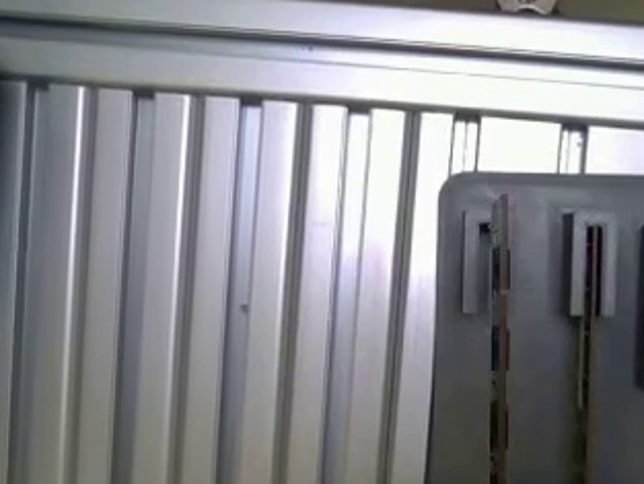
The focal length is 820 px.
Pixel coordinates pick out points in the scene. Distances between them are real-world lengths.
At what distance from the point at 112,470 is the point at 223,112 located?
5.48 inches

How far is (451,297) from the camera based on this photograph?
0.29m

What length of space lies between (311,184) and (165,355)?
0.273 feet

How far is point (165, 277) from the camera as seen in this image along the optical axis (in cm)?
31.0

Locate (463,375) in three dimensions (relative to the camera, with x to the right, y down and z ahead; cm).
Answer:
(5.1, 4.8, 28.8)

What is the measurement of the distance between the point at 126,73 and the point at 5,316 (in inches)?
3.95

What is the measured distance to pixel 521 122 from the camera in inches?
11.57

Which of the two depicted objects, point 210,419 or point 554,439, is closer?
point 554,439

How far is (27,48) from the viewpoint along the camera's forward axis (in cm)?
32.1

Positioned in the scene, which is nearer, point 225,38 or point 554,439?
point 554,439

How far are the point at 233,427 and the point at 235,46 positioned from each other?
14.0 cm

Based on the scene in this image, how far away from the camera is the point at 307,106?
306mm

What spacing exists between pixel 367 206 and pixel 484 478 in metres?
0.11

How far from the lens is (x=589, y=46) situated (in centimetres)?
29.1

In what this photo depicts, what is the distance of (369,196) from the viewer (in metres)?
0.30

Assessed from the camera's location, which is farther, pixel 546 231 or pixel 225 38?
pixel 225 38

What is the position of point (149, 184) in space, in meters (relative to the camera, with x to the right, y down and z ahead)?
(-0.062, -0.021, 0.314)

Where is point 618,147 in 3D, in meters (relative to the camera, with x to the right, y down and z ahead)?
(0.107, -0.035, 0.287)

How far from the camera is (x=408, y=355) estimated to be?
0.29 meters

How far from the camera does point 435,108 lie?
29.8 centimetres

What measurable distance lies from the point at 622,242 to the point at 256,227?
13.3 cm
